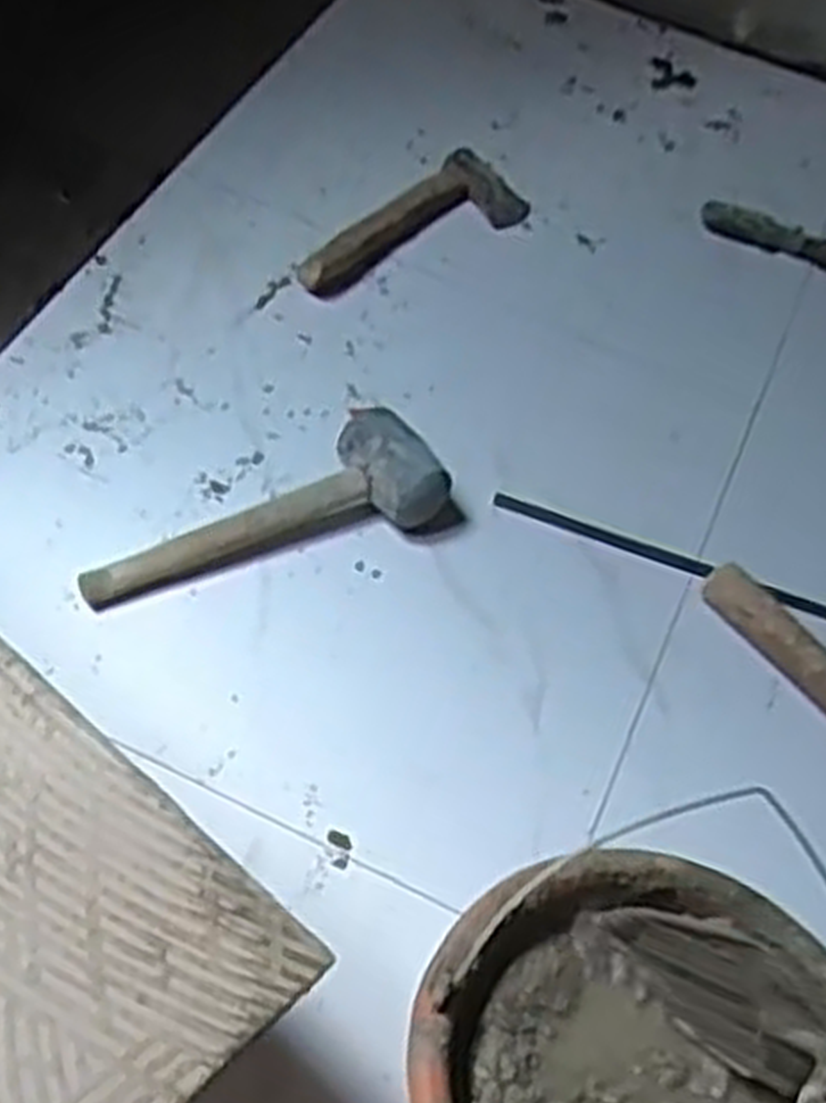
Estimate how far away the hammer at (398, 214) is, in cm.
123.1
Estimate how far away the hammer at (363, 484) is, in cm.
99.6
